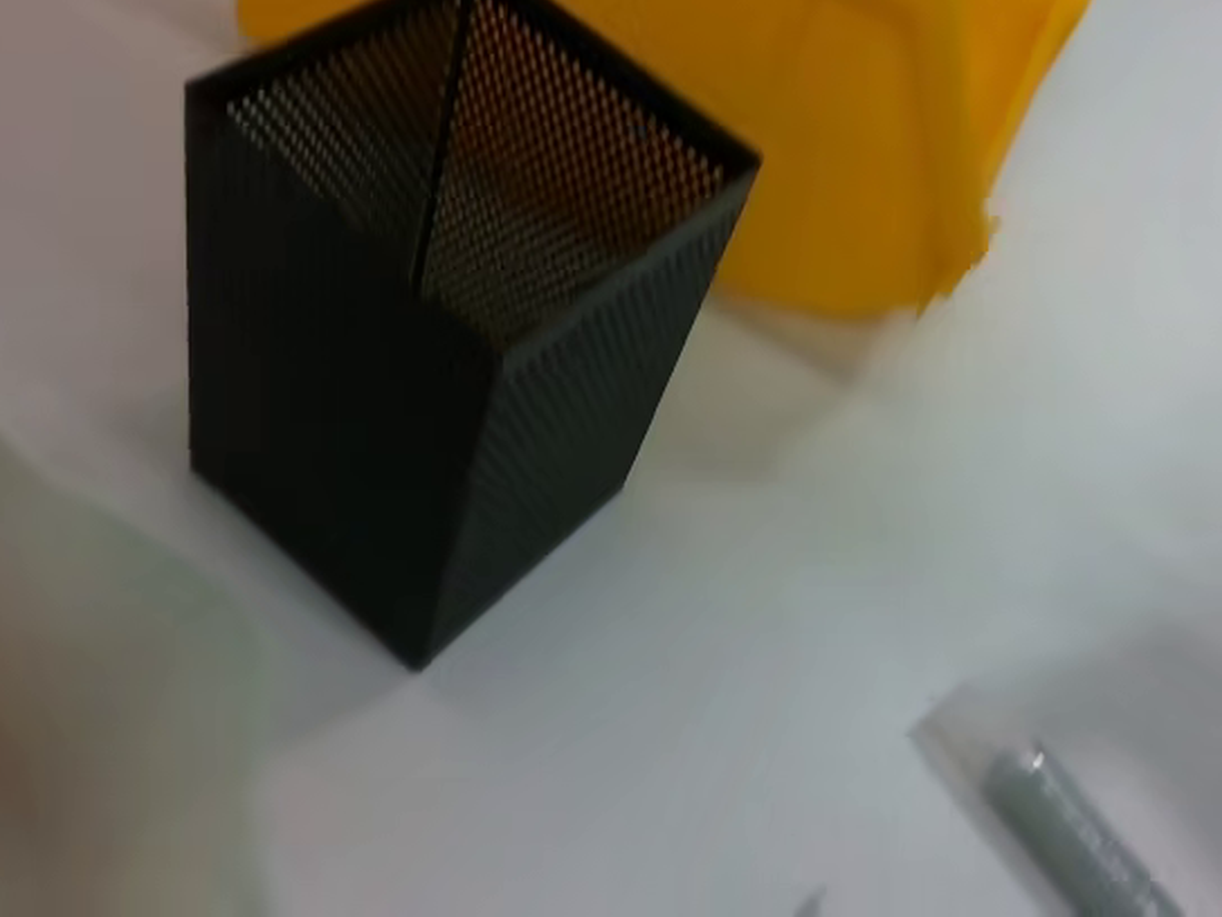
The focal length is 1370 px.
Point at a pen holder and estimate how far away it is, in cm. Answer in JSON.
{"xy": [434, 378], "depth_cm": 22.0}
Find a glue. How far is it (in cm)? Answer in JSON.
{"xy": [1077, 828], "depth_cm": 29.2}
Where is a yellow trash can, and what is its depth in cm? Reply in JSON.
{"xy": [782, 41], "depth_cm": 31.2}
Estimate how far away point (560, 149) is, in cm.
27.9
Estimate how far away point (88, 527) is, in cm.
29.0
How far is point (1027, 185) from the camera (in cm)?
44.2
